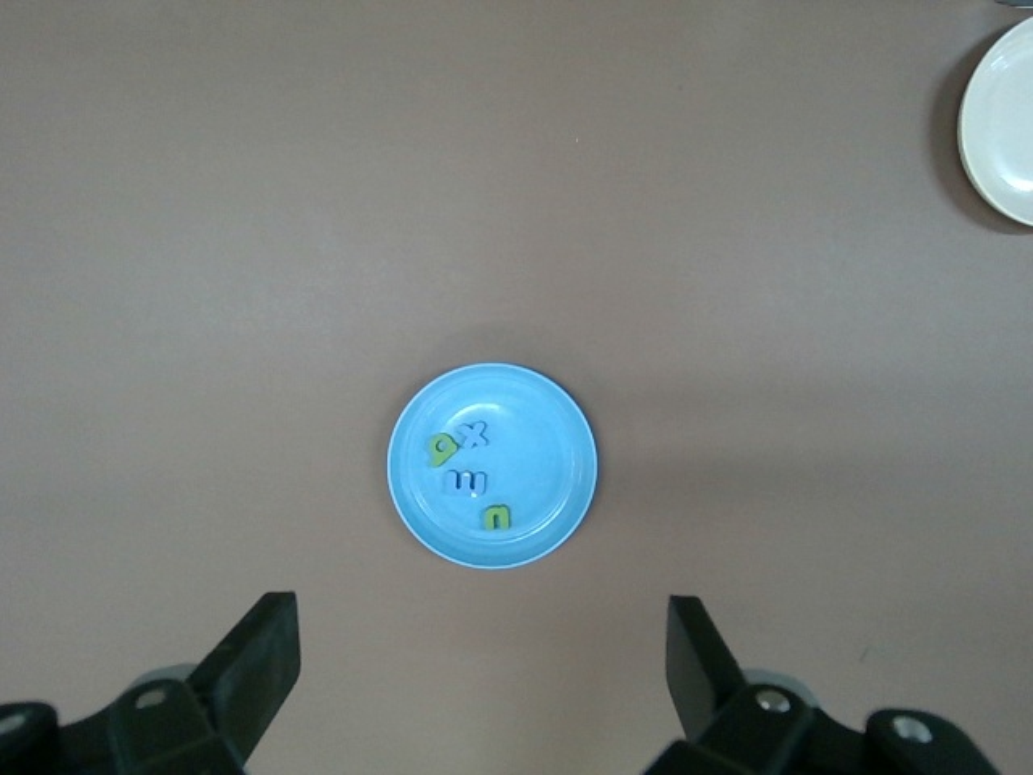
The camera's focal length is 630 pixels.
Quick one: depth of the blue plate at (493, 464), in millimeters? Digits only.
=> 615
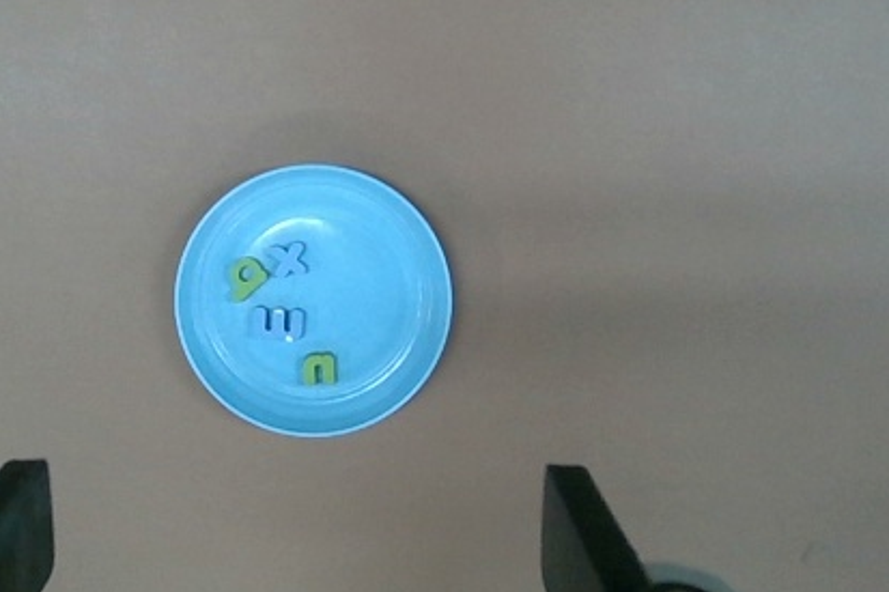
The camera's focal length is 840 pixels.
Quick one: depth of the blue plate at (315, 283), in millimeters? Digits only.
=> 620
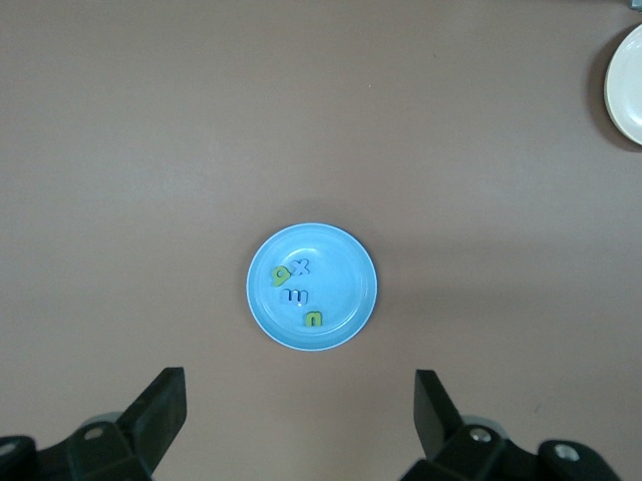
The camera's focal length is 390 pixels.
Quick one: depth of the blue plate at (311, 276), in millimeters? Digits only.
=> 613
